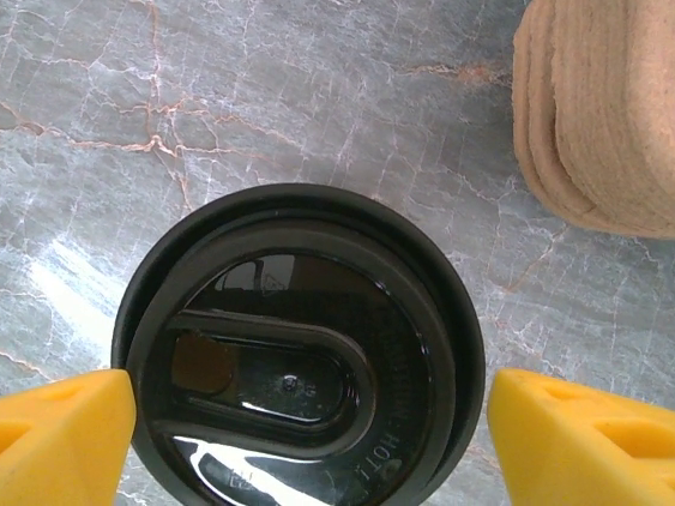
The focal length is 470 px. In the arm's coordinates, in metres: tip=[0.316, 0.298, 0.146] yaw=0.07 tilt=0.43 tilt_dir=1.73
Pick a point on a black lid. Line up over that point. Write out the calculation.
Black lid: at (299, 338)
Going straight down, the gripper lands at: (311, 376)
Offset right in the picture ≈ -0.002 m
Offset up in the picture ≈ 0.009 m
Picture right, in the arm's axes = (cos(yaw), sin(yaw)) = (cos(0.07), sin(0.07)) = (0.998, 0.070)
Picture up, in the arm's axes = (-sin(yaw), cos(yaw)) = (-0.070, 0.998)
Move = offset right · picture right + offset up · picture up = -0.002 · (0.998, 0.070) + 0.009 · (-0.070, 0.998) = (-0.003, 0.009) m
New position = tip + move = (0.316, 0.298) + (-0.003, 0.009) = (0.313, 0.307) m
Distance to move = √((-0.003)² + 0.009²) = 0.009 m
Lined up before the move (within 0.02 m)? 0.009 < 0.02, so yes
